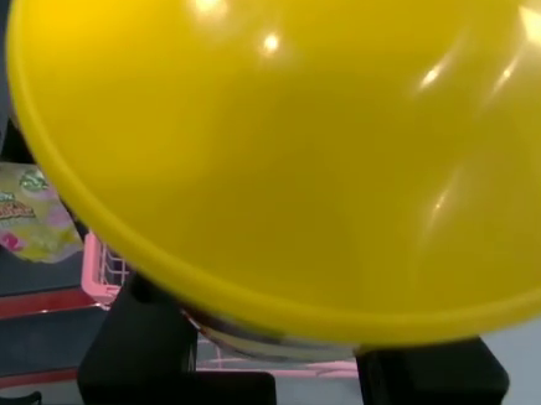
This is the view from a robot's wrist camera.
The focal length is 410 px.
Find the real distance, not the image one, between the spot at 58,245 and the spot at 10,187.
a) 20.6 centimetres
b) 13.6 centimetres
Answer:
b)
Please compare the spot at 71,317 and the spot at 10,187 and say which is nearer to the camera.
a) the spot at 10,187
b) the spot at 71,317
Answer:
a)
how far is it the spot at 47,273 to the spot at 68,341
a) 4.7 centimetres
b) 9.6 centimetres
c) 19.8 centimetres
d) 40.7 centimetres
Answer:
d)
